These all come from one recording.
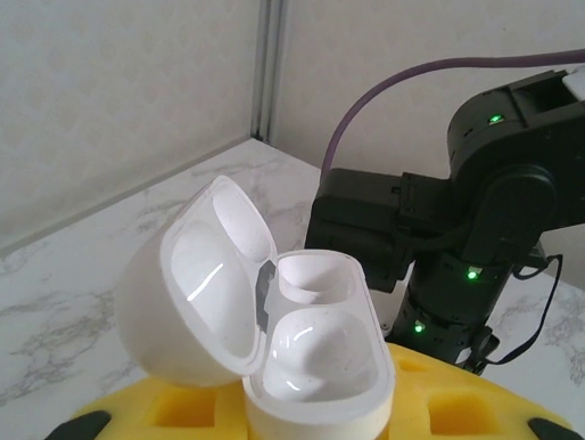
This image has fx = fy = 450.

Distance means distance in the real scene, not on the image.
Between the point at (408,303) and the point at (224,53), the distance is 0.57 metres.
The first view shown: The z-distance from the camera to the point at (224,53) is 0.73 metres.
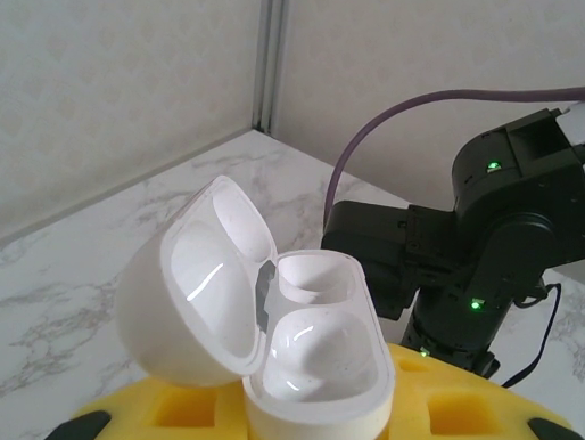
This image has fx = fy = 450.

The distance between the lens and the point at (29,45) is 0.47 metres.
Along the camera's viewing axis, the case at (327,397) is 0.06 metres out.
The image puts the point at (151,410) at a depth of 0.07 metres.
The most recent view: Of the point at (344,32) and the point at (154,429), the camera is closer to the point at (154,429).
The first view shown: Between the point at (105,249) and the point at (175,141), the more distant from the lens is the point at (175,141).
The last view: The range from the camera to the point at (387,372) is 0.06 metres.
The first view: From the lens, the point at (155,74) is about 0.63 metres away.
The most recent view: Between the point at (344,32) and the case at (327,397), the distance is 0.74 metres.
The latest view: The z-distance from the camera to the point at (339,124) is 0.80 metres.
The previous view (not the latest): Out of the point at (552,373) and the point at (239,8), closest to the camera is the point at (552,373).
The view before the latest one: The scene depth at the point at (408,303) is 0.30 metres.
